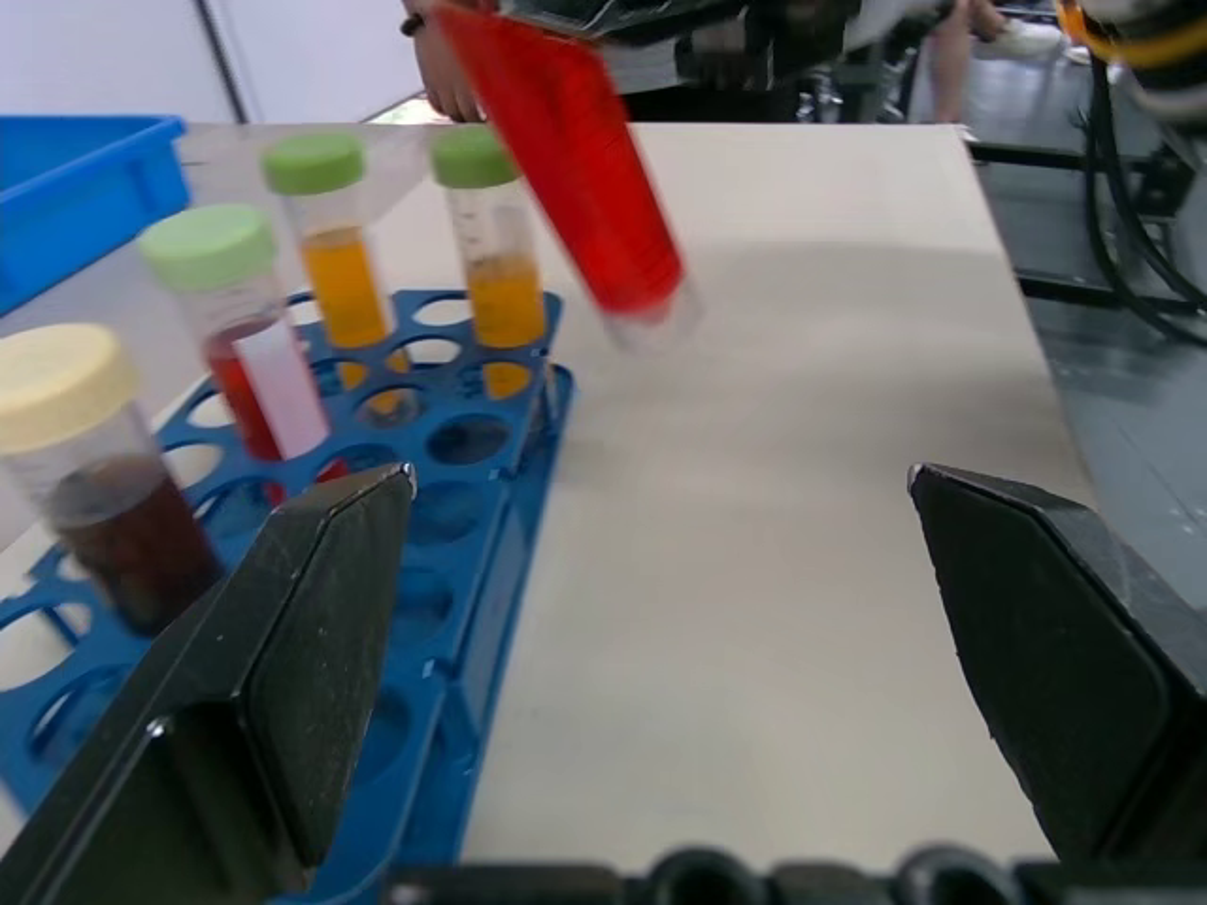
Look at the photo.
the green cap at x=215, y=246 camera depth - 20 cm
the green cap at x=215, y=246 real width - 3 cm
